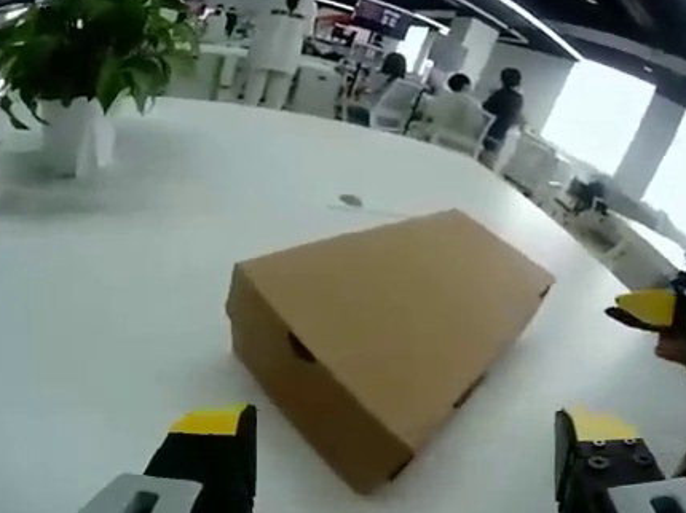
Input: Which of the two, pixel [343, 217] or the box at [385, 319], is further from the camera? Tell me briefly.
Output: pixel [343, 217]
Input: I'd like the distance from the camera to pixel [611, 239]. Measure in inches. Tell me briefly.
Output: Roughly 141.2 inches from the viewpoint.
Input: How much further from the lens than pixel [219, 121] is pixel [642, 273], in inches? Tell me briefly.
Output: by 34.0 inches
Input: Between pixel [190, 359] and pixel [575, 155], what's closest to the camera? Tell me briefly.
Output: Pretty sure it's pixel [190, 359].
